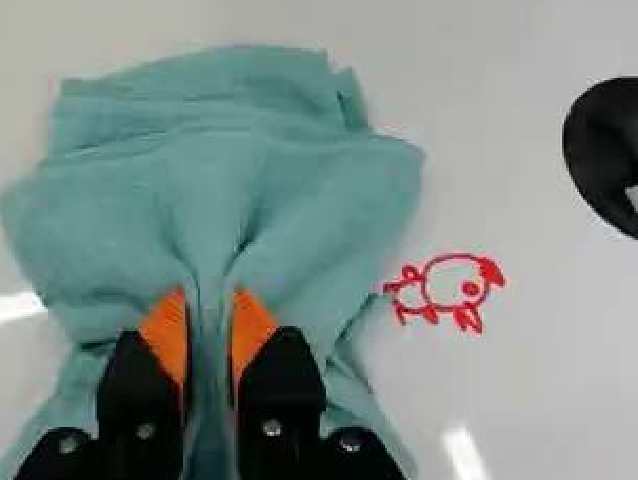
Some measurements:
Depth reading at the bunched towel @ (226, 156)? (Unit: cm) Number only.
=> 20.1
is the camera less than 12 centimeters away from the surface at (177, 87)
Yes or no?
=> no
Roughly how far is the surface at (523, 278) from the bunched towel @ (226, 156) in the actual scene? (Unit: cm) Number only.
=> 14.5
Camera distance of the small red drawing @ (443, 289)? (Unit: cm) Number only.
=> 24.1
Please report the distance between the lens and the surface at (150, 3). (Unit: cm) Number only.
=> 24.7
